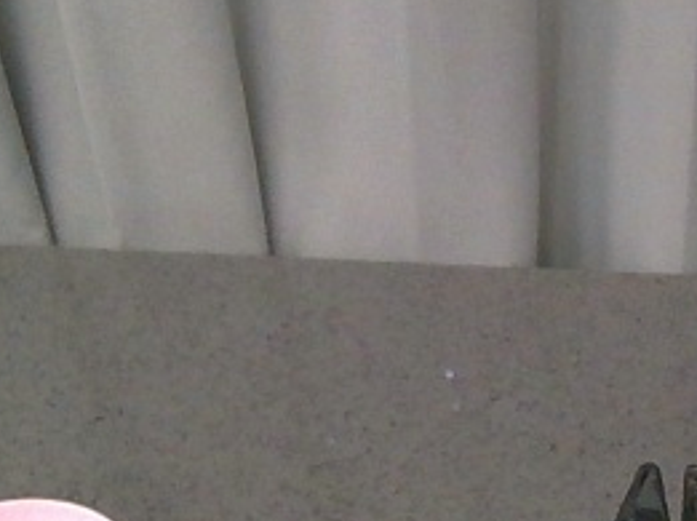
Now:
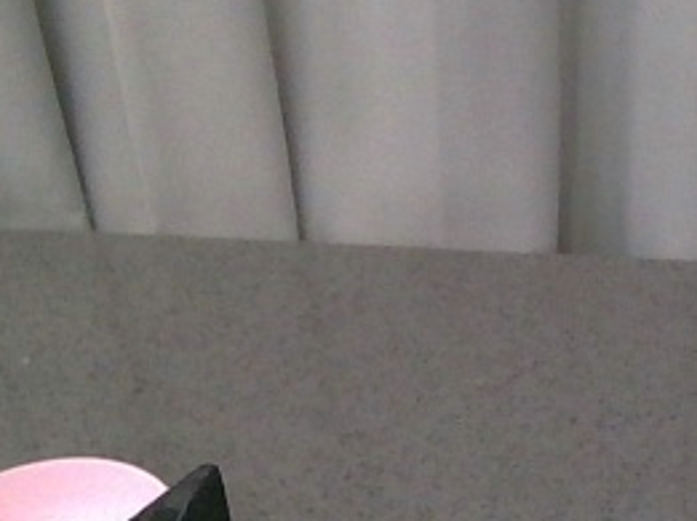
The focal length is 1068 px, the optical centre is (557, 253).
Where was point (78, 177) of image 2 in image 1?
[38, 190]
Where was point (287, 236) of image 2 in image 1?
[256, 250]
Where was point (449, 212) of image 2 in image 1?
[425, 225]
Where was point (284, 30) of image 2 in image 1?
[250, 38]
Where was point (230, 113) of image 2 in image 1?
[195, 124]
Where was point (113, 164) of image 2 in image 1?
[74, 176]
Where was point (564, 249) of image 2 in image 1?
[544, 263]
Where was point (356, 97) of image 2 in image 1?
[326, 107]
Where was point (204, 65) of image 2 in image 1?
[166, 75]
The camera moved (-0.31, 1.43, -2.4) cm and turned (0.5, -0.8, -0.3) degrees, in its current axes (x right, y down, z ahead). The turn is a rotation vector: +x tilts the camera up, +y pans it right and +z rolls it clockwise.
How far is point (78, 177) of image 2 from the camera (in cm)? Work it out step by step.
In image 1: (38, 190)
Lens distortion: small
Corrected for the turn = (38, 190) rotated by (-0.5, 0.8, 0.3) degrees = (57, 197)
Disparity in x = 57 - 78 = -21 px
Pixels from centre = 57 - 557 = -500 px
Depth = (focal length * move right - pixels from centre * move ahead) / disparity = (1068 * (-0.31) - (-500) * (-2.4)) / (-21) = (-331.08 - 1200) / (-21) = -1531.08 / (-21) = 72.9 cm
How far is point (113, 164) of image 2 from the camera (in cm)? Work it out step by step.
In image 1: (74, 176)
Lens distortion: small
Corrected for the turn = (74, 176) rotated by (-0.5, 0.8, 0.3) degrees = (93, 183)
Disparity in x = 93 - 113 = -20 px
Pixels from centre = 93 - 557 = -464 px
Depth = (focal length * move right - pixels from centre * move ahead) / disparity = (1068 * (-0.31) - (-464) * (-2.4)) / (-20) = (-331.08 - 1113.6) / (-20) = -1444.68 / (-20) = 72.2 cm
